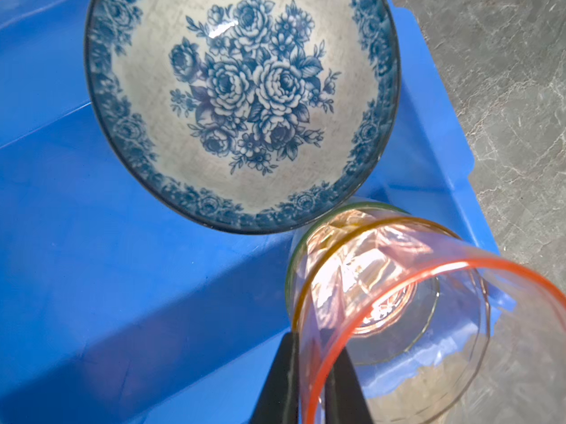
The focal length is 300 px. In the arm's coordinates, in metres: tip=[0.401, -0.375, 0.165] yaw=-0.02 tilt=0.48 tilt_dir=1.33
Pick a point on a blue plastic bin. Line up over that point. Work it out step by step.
Blue plastic bin: at (82, 324)
Going straight down, the gripper lands at: (307, 352)
Error right in the image: about -0.154 m
Error up in the image: about -0.049 m, after correcting for the viewing angle (in raw pixels, the point is above the landing spot)
Image right, in the arm's axes = (cos(yaw), sin(yaw)) = (cos(-0.02), sin(-0.02)) = (1.000, -0.020)
Image up, in the arm's axes = (-sin(yaw), cos(yaw)) = (0.020, 1.000)
Move = error right * image right + error up * image up = -0.154 * (1.000, -0.020) + (-0.049) * (0.020, 1.000) = (-0.155, -0.046) m
Goal = tip + move = (0.401, -0.375) + (-0.155, -0.046) = (0.246, -0.421) m
Length of the move = sqrt((-0.155)^2 + (-0.046)^2) = 0.162 m
Lined up to begin with (within 0.02 m)? 0.162 >= 0.02, so no
